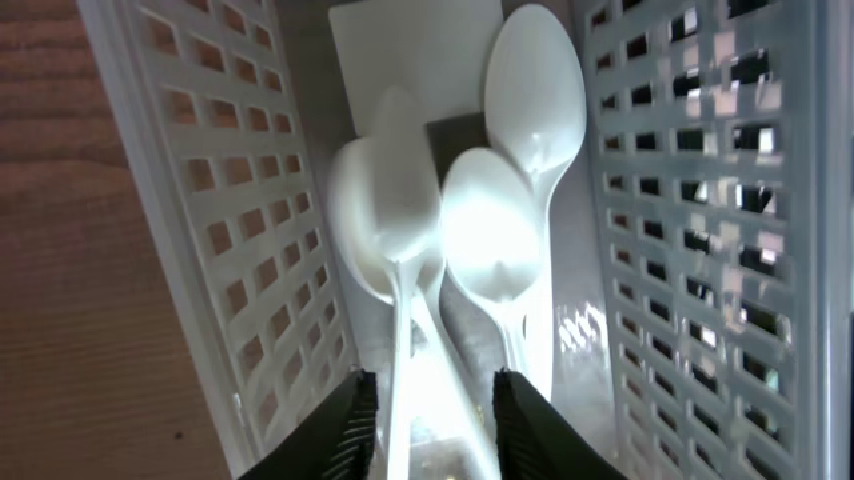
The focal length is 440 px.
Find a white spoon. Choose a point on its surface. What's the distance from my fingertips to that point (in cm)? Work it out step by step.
Where the fingertips would meet: pixel (426, 394), depth ≈ 9.5 cm
White spoon: pixel (490, 214), depth ≈ 15.4 cm
Forward = object depth - fingertip depth = 15.4 - 9.5 = 5.9 cm
Right of the fingertips ≈ 2.2 cm
Down from the fingertips ≈ -4.3 cm
Distance = √(forward² + right² + down²) = √(5.9² + 2.2² + (-4.3)²) = 7.6 cm
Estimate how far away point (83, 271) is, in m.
0.167
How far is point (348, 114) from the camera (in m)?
0.158
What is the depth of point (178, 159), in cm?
8.0
